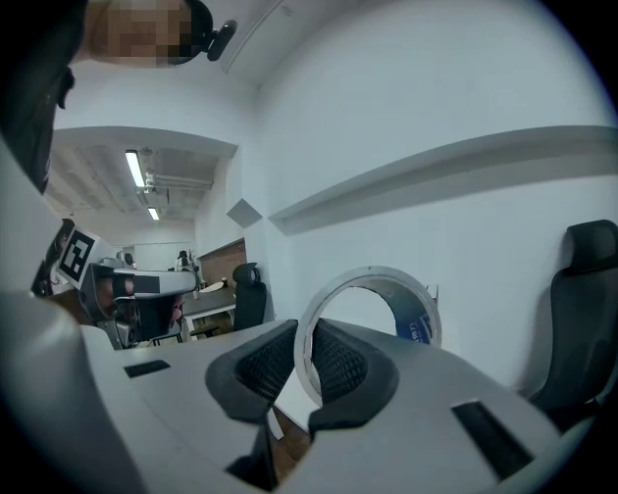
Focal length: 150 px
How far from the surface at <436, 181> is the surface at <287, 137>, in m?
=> I get 0.882 m.
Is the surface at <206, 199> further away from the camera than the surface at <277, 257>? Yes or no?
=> yes
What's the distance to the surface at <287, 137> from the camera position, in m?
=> About 0.838 m from the camera.
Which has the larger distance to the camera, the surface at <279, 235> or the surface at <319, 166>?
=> The more distant is the surface at <279, 235>.
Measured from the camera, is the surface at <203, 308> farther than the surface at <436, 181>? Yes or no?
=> yes
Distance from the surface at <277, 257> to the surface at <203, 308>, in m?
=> Approximately 0.957 m.
